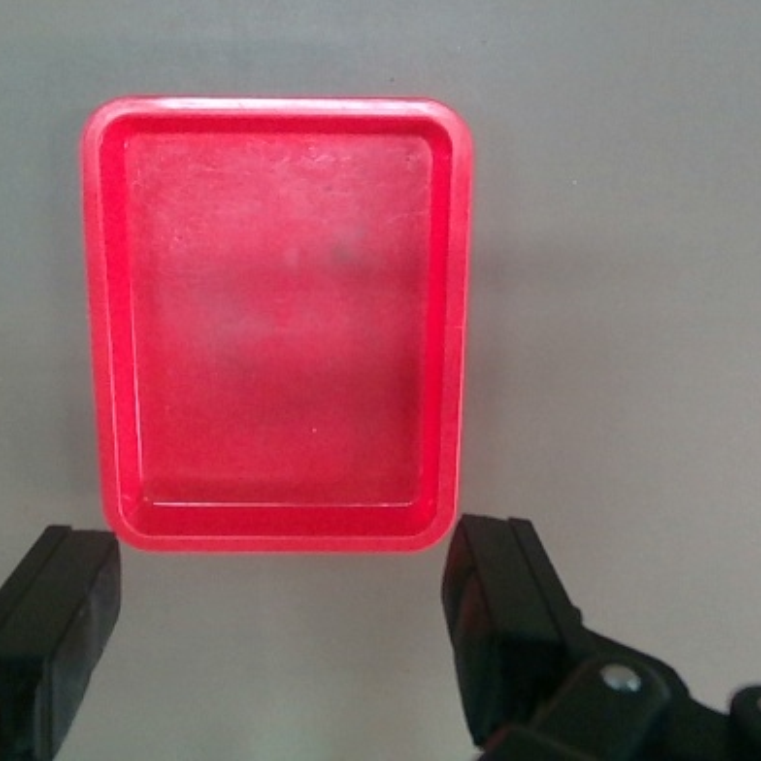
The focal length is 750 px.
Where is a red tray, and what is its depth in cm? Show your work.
Position in the image: (278, 245)
Opposite edges: (277, 99), (277, 550)
Size in the image = 550 − 99 = 451 px
Actual size ≈ 32.8 cm
Depth = focal length × actual size ÷ size in the image = 750 × 32.8 ÷ 451 = 54.5 cm
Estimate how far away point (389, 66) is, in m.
0.521
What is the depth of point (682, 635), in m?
0.618
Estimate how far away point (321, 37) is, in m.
0.517
